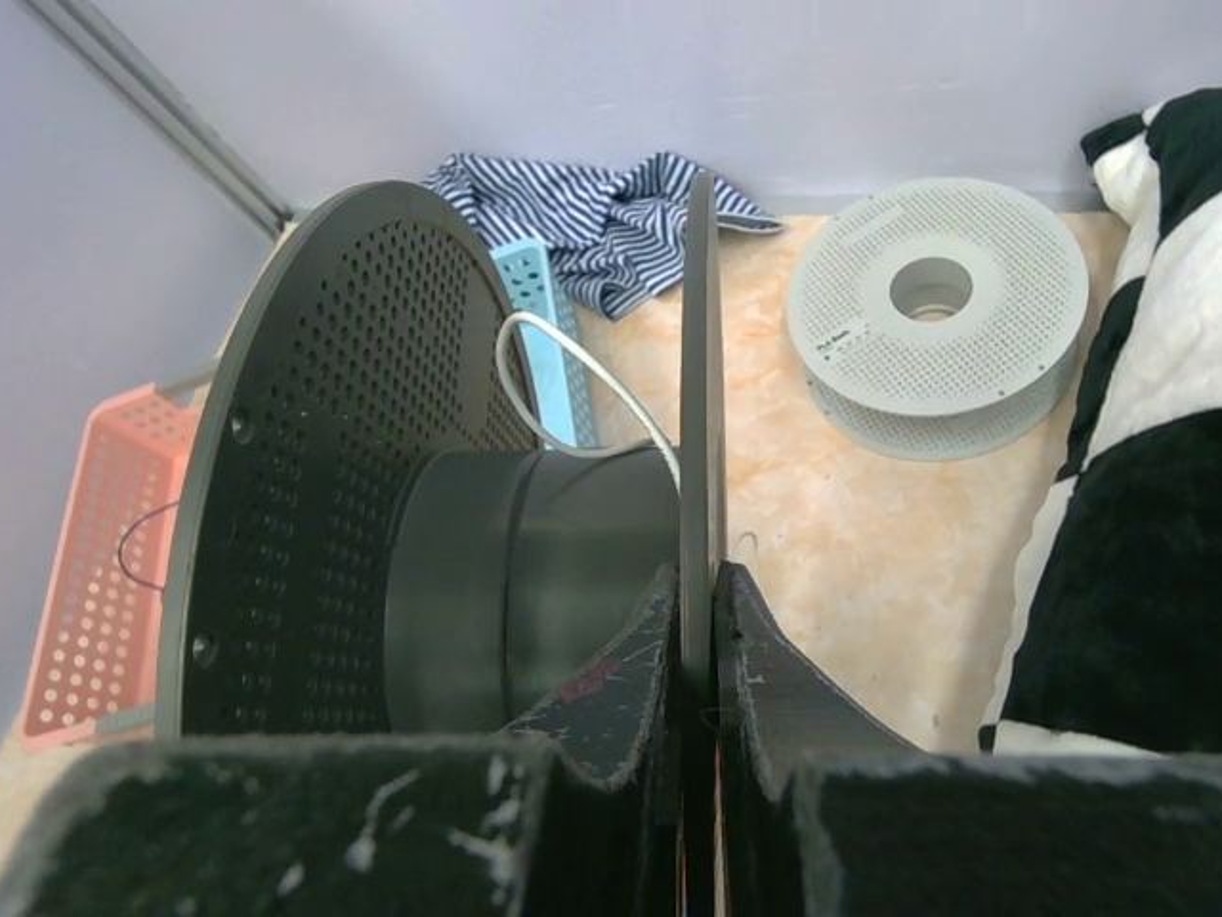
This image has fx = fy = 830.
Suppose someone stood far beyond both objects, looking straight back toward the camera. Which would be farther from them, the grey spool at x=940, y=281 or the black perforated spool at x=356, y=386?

the black perforated spool

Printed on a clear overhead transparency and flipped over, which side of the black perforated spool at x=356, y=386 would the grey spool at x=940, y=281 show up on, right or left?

left

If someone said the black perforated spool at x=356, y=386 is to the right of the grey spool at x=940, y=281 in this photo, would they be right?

no

